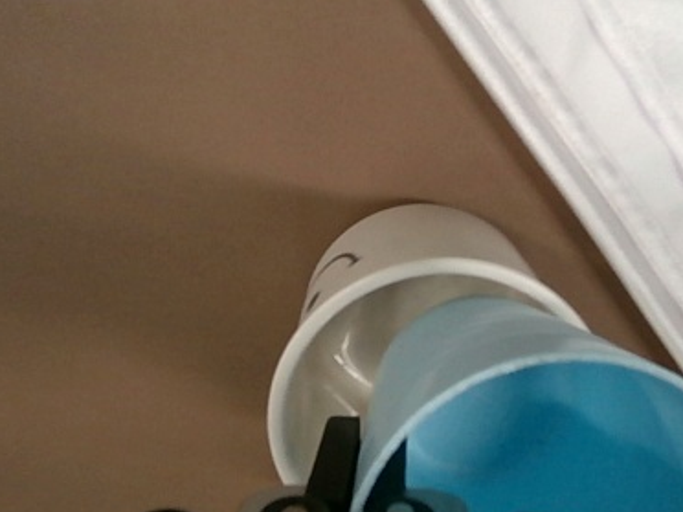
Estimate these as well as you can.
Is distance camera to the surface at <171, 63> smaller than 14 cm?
no

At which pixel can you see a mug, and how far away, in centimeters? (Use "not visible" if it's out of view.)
<368, 322>, 26 cm

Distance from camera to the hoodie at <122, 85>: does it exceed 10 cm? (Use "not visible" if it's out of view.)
not visible

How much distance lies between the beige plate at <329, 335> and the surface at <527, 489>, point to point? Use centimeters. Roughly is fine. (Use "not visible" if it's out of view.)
not visible

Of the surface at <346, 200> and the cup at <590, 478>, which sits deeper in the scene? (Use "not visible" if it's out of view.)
Of the surface at <346, 200> and the cup at <590, 478>, the more distant from the viewpoint is the surface at <346, 200>.

